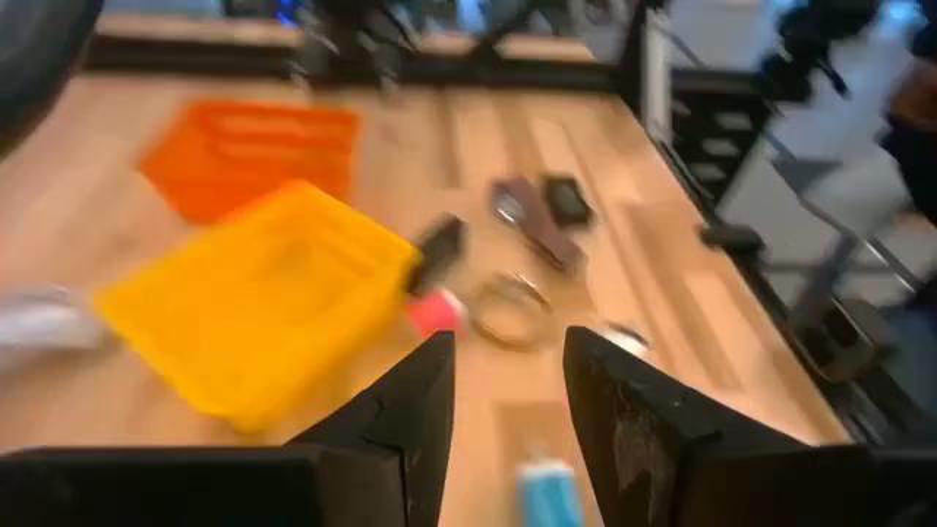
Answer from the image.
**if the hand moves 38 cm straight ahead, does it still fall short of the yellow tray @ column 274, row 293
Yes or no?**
No

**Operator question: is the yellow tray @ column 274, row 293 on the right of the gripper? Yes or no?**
No

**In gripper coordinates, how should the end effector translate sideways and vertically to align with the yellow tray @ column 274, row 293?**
15.5 cm to the left / 8.0 cm down

